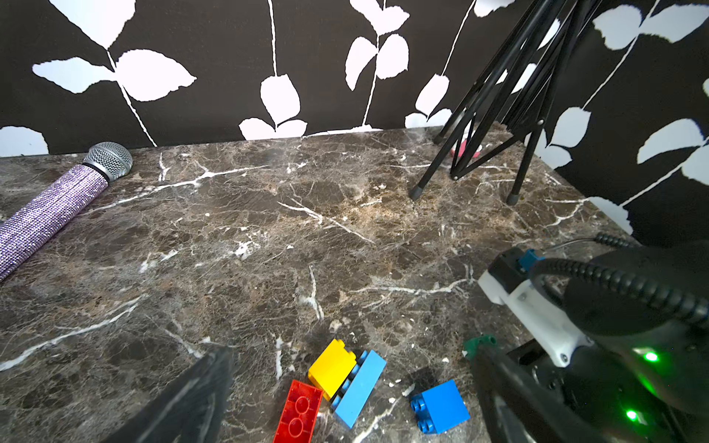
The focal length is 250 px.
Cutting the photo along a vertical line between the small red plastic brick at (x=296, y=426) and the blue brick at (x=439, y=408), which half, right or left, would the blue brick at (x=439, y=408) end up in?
right

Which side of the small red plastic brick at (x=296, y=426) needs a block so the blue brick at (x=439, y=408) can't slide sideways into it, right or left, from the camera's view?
right

